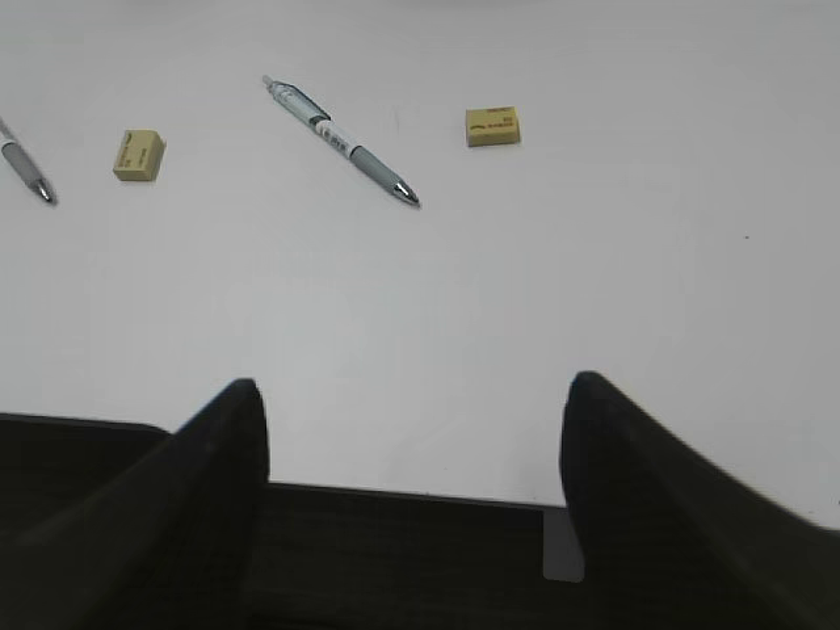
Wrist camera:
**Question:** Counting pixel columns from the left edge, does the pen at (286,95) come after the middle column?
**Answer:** No.

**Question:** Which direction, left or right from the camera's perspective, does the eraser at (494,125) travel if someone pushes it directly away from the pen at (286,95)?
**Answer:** Right.

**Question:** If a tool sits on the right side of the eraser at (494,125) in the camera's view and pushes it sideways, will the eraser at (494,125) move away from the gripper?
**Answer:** No.

